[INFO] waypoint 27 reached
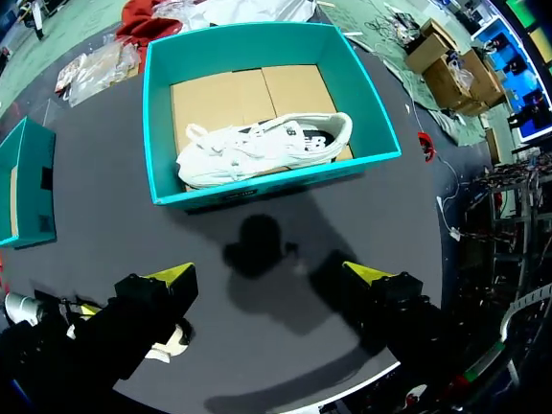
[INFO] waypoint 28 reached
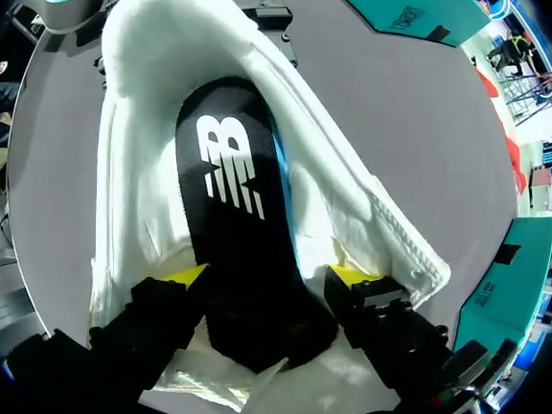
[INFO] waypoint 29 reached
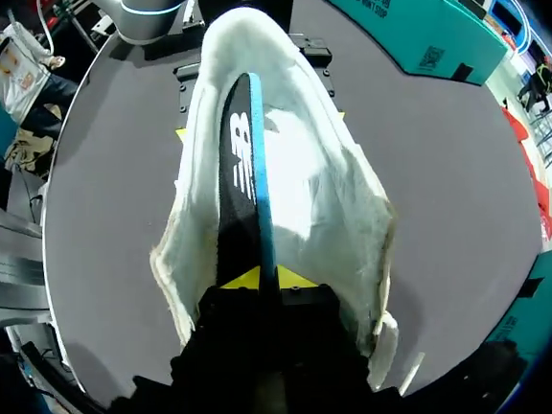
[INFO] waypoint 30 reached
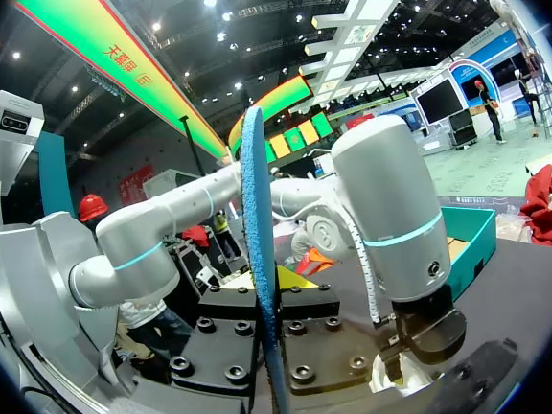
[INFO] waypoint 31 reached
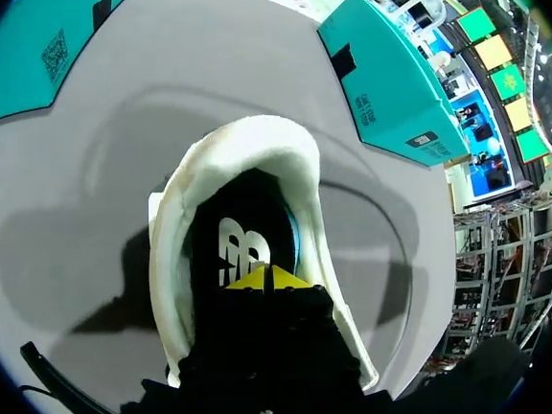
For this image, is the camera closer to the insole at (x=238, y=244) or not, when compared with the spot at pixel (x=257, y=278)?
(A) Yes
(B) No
(B) No
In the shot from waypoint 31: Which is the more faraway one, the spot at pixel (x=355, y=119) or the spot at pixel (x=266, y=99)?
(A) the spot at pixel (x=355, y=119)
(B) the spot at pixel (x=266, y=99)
(A) the spot at pixel (x=355, y=119)
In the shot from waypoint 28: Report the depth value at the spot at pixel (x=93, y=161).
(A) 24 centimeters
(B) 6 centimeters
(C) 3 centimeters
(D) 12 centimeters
(D) 12 centimeters
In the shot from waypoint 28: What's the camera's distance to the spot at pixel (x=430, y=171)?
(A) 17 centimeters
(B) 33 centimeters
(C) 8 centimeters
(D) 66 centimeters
(A) 17 centimeters
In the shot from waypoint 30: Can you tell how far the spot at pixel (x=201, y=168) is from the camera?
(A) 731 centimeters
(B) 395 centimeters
(A) 731 centimeters
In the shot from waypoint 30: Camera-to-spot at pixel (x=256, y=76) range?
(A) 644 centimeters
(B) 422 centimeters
(A) 644 centimeters
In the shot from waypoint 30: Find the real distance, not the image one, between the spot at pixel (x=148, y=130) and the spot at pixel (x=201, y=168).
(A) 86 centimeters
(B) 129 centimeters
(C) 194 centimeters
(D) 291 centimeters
(D) 291 centimeters
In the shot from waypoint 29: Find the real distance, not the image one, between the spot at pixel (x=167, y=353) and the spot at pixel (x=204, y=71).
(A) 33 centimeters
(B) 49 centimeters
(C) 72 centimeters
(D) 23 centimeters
(D) 23 centimeters
